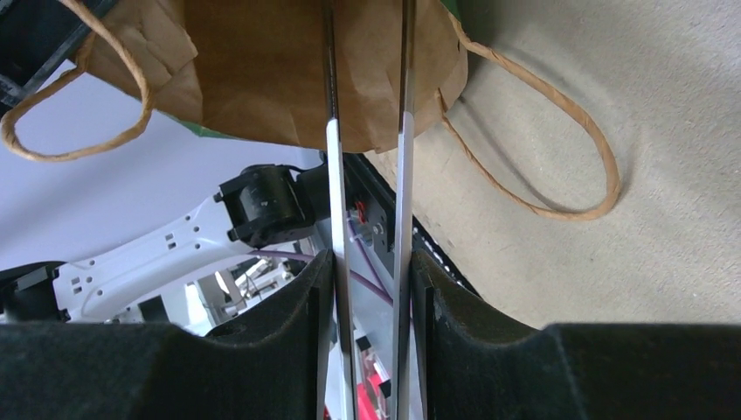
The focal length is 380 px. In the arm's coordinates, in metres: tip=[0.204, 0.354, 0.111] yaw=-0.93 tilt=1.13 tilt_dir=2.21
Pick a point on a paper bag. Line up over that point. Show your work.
Paper bag: pixel (263, 78)
Going straight down, the gripper lands at: (562, 179)
Offset right in the image ~ -0.140 m
Offset up in the image ~ 0.002 m
Image right, in the arm's axes = (cos(yaw), sin(yaw)) = (cos(-0.93), sin(-0.93)) = (0.598, -0.802)
Image up, in the arm's axes = (-sin(yaw), cos(yaw)) = (0.802, 0.598)
Move = offset right * image right + offset up * image up = -0.140 * (0.598, -0.802) + 0.002 * (0.802, 0.598) = (-0.082, 0.113) m
Target = tip + move = (0.204, 0.354) + (-0.082, 0.113) = (0.122, 0.467) m
Distance to move = sqrt((-0.082)**2 + 0.113**2) = 0.140 m
Lined up to begin with (within 0.02 m)? 0.140 >= 0.02, so no
